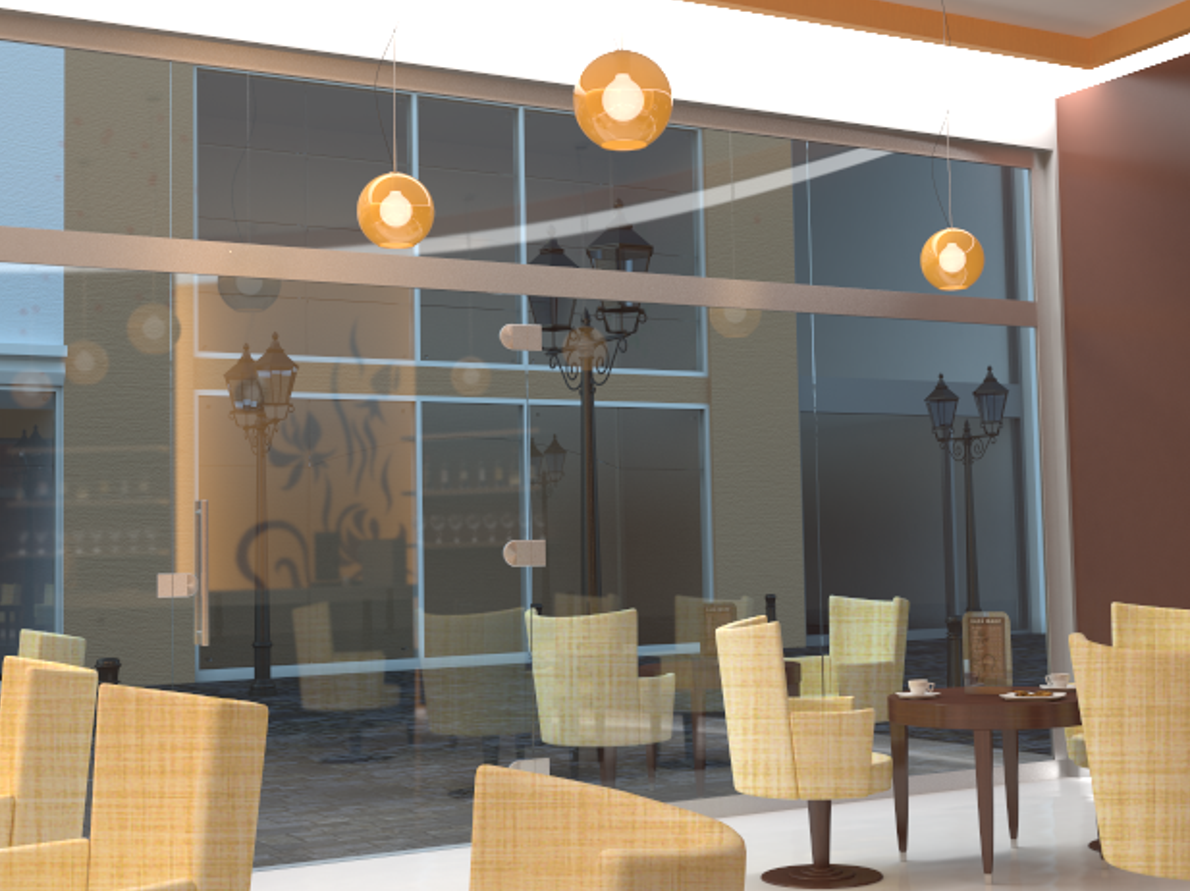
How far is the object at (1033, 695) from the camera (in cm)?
672.4
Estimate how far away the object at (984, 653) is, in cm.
699.5
